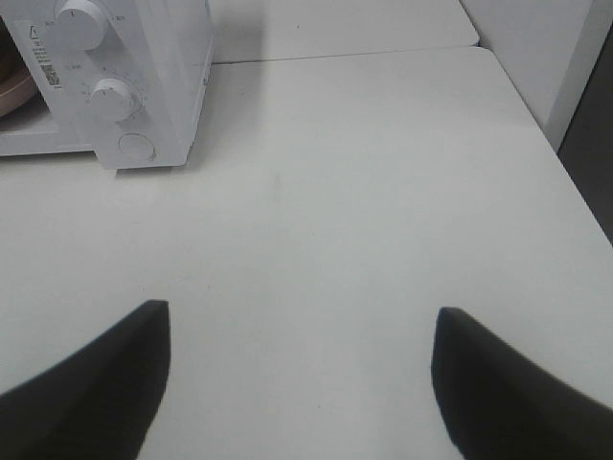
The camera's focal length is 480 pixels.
Which side of the blank white round button at pixel (135, 146) do I put my fingers on to slide it closer to the gripper, left or right, in the camera view?
Options: left | right
-> left
From the camera's view, if the gripper moved a little rightward, would the space between it and the blank white round button at pixel (135, 146) get larger or smaller?
Options: larger | smaller
-> larger
If you cut the photo in half but wanted to keep the part of the microwave at pixel (113, 76), which half would you keep, right or left?
Options: right | left
-> left
